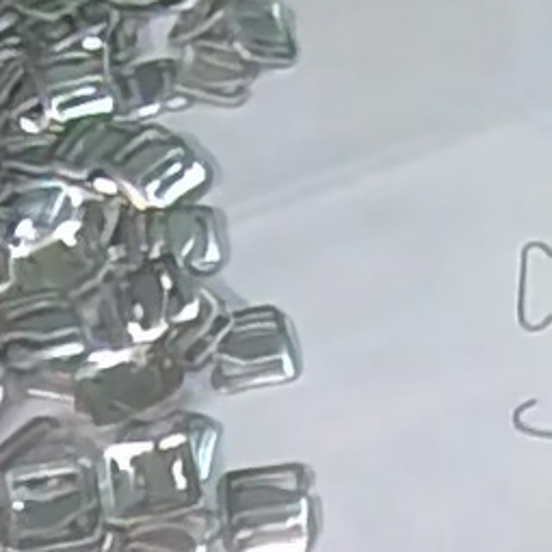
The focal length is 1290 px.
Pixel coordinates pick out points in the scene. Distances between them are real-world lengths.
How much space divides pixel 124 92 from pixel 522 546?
0.858ft

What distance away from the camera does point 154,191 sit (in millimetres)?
520

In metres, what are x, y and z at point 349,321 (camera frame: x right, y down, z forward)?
(0.027, 0.017, 0.474)

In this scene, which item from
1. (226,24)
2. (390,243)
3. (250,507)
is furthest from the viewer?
(226,24)

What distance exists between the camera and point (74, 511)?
0.427m

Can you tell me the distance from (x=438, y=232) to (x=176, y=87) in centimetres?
13.6

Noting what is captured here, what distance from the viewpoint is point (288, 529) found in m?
0.422

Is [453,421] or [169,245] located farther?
[169,245]

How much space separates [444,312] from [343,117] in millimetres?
110

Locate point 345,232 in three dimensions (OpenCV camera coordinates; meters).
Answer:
(0.027, -0.016, 0.501)

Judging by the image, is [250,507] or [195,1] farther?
[195,1]

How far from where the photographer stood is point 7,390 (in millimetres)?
460

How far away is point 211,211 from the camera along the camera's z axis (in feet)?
1.677

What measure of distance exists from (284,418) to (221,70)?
180mm

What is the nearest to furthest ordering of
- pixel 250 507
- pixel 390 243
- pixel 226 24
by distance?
pixel 250 507
pixel 390 243
pixel 226 24

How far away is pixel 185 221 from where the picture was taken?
1.658 feet

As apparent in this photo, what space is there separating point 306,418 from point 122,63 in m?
0.195

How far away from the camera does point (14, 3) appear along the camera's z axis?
1.912 feet

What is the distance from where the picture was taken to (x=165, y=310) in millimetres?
475

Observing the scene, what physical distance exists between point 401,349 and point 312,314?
0.118ft

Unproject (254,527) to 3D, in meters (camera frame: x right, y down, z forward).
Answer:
(-0.007, 0.083, 0.423)

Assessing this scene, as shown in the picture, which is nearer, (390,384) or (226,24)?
(390,384)

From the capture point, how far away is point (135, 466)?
43.6cm
